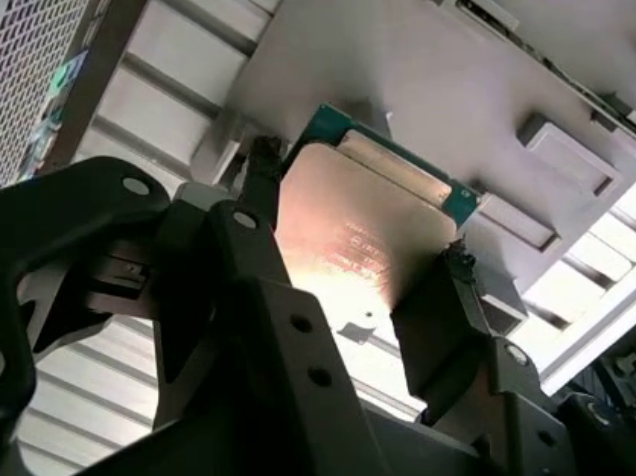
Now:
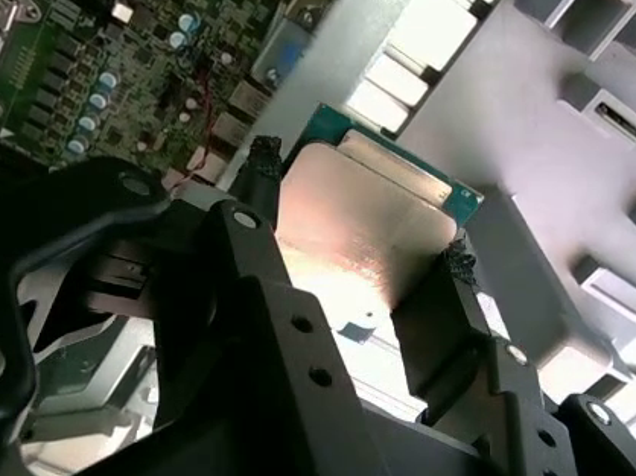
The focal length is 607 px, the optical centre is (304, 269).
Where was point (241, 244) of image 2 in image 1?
on the gripper
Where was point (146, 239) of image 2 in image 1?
on the gripper
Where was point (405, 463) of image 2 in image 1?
on the gripper
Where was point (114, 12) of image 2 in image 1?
out of view
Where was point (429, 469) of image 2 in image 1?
on the gripper
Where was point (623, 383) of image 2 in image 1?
[518, 321]
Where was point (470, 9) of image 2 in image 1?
out of view
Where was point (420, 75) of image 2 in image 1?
out of view
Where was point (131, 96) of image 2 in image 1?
out of view
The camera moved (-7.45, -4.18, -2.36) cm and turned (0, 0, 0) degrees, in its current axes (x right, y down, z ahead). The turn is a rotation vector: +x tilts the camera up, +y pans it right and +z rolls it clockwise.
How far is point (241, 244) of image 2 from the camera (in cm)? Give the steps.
Same point in image 1: it moves with the camera, so can't triangulate
Depth by eye ≈ 10.3 cm
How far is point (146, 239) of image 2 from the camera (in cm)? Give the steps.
Same point in image 1: it moves with the camera, so can't triangulate
Depth by eye ≈ 10.2 cm
